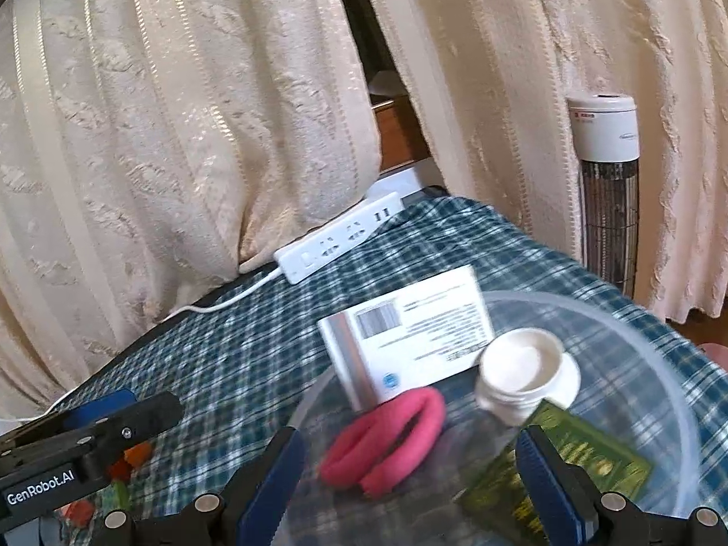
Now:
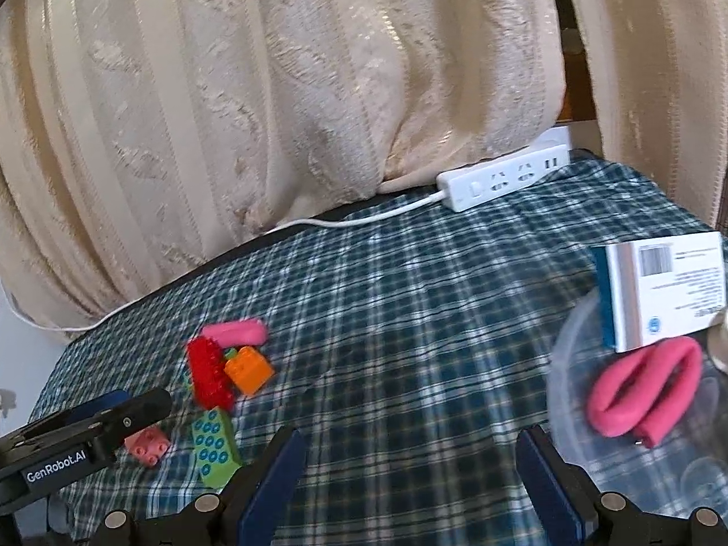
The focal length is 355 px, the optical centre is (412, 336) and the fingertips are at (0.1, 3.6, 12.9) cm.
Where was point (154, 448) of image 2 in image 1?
[84, 514]
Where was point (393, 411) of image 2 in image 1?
[211, 473]
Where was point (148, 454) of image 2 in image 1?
[80, 519]
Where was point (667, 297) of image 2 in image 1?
[401, 351]
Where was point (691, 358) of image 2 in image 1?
[427, 408]
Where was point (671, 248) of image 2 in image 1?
[395, 302]
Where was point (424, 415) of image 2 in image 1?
[227, 475]
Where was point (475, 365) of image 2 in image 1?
[264, 432]
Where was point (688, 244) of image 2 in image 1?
[421, 291]
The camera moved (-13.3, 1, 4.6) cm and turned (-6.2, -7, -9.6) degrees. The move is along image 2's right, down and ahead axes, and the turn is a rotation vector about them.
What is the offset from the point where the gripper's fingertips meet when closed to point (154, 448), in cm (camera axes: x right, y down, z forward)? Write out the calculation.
Same point in image 1: (84, 514)
Lens distortion: too large to triangulate
Depth by eye: about 23.1 cm
Right of the camera: about -21.9 cm
Down from the camera: about 9.5 cm
From the fingertips = (right, down, depth) - fingertips = (-21.9, 9.5, 23.1) - (0.1, 3.6, 12.9) = (-22.0, 5.9, 10.2) cm
Between the fingers? no
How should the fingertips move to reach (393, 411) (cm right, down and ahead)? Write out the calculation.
Same point in image 1: (211, 473)
Lens distortion: too large to triangulate
Depth by eye: about 21.9 cm
Right of the camera = (x - centre x) * depth / focal length = (393 - 412) * 21.9 / 355 = -1.2 cm
Down from the camera = (y - centre y) * depth / focal length = (411 - 336) * 21.9 / 355 = 4.6 cm
From the fingertips = (right, down, depth) - fingertips = (-1.2, 4.6, 21.9) - (0.1, 3.6, 12.9) = (-1.3, 1.0, 9.0) cm
Between the fingers? no
